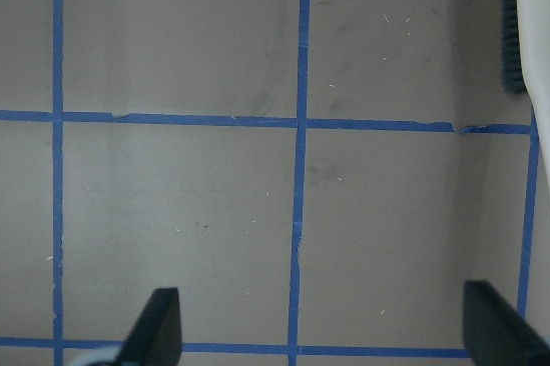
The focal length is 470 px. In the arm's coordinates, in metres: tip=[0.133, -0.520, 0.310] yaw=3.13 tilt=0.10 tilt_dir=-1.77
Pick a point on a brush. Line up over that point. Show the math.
Brush: at (547, 77)
Where the gripper would land: (293, 181)
Offset right in the image: about 0.225 m
Offset up in the image: about 0.096 m
Image right, in the arm's axes = (cos(yaw), sin(yaw)) = (cos(3.13), sin(3.13)) = (-1.000, 0.012)
Image up, in the arm's axes = (-sin(yaw), cos(yaw)) = (-0.012, -1.000)
Move = offset right * image right + offset up * image up = 0.225 * (-1.000, 0.012) + 0.096 * (-0.012, -1.000) = (-0.226, -0.093) m
New position = tip + move = (0.133, -0.520) + (-0.226, -0.093) = (-0.093, -0.613) m
Length of the move = sqrt((-0.226)^2 + (-0.093)^2) = 0.244 m
Lined up before moving (within 0.02 m)? 0.244 >= 0.02, so no
